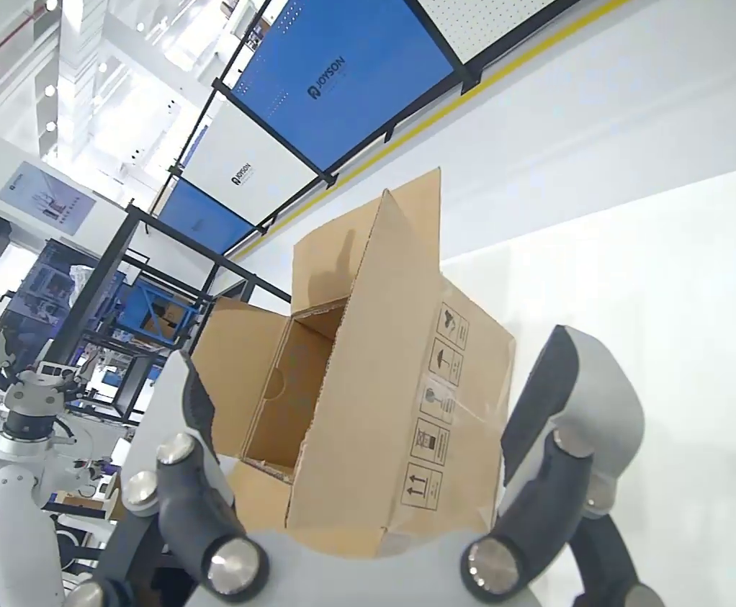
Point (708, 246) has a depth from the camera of 12 in.
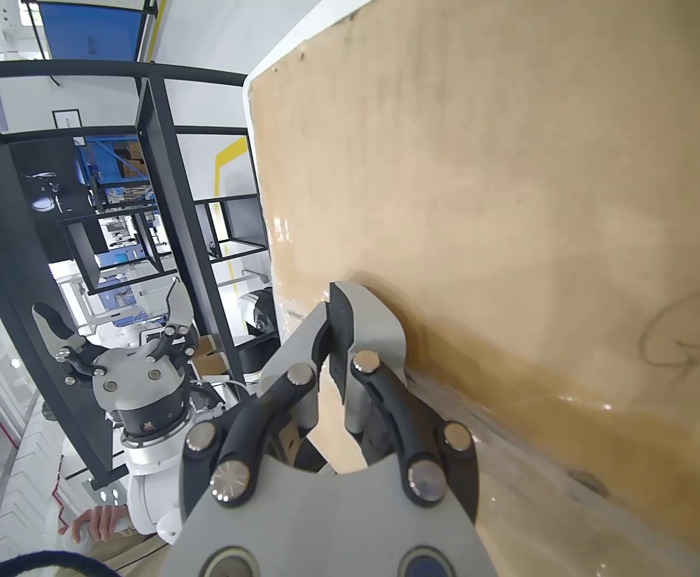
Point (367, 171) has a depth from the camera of 4 in.
